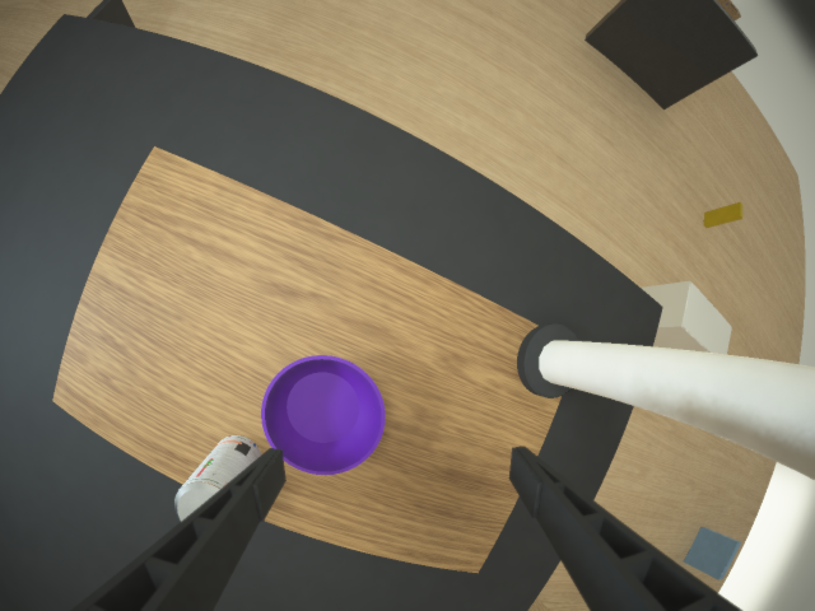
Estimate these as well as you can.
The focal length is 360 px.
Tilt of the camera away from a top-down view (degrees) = 14
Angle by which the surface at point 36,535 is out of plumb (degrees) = 90
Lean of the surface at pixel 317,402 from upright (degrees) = 90
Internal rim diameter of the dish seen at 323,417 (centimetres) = 11.0
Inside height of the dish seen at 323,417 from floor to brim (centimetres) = 4.0
